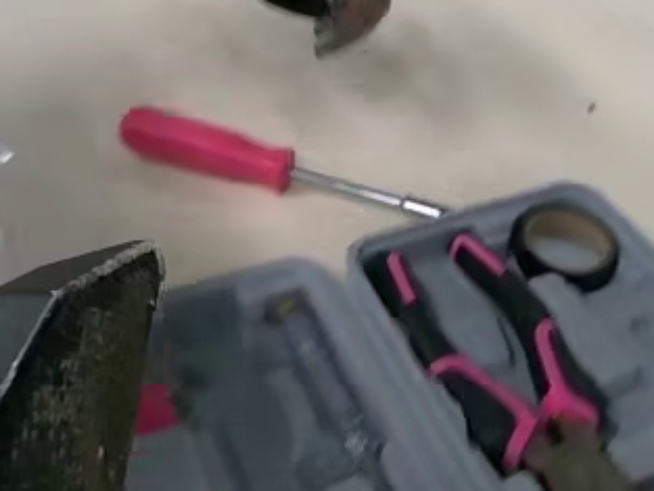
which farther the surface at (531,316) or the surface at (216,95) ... surface at (216,95)
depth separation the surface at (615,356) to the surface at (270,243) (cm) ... 6.2
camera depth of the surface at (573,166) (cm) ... 39.1
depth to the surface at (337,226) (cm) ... 35.6
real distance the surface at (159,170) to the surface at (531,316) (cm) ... 18.6
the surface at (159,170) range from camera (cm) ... 38.4
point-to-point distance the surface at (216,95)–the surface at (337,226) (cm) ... 12.1
